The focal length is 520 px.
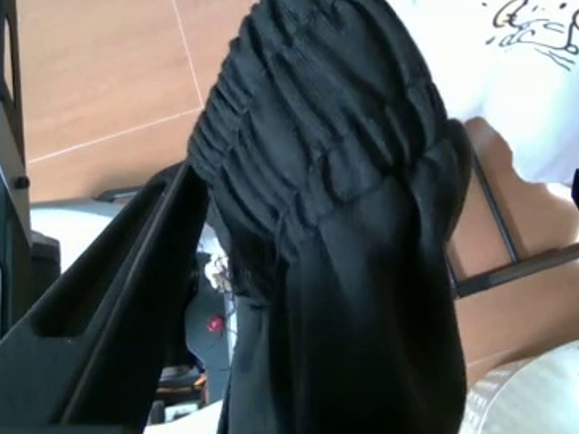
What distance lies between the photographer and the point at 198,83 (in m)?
1.315

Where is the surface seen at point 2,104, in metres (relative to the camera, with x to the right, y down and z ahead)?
(-0.213, -0.085, 0.406)

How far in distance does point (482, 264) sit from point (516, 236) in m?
0.109

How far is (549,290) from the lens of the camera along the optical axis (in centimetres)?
113.0

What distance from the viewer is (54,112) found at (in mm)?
1326

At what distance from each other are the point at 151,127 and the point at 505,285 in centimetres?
93.4

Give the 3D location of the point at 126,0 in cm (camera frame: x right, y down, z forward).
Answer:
(-42.2, -56.7, 137.0)

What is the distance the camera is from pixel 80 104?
132.6cm

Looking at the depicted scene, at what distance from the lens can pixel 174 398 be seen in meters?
1.025

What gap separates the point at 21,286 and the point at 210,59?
102.7cm

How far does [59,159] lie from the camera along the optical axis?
1.303 m

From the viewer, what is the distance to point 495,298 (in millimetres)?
1142

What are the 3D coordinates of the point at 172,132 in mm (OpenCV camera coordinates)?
(-283, -209, 1297)

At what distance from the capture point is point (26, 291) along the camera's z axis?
410 mm

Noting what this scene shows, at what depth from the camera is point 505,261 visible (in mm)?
1146

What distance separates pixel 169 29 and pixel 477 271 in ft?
3.227

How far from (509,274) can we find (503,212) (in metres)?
0.149
